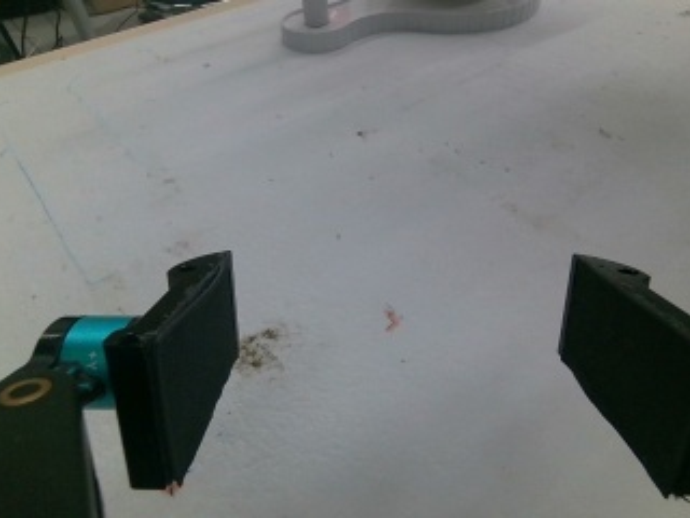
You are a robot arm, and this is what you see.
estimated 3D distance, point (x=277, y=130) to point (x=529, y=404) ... 22.2 cm
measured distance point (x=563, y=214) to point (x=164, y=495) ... 21.3 cm
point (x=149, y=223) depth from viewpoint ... 24.2 cm
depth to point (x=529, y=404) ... 16.4 cm
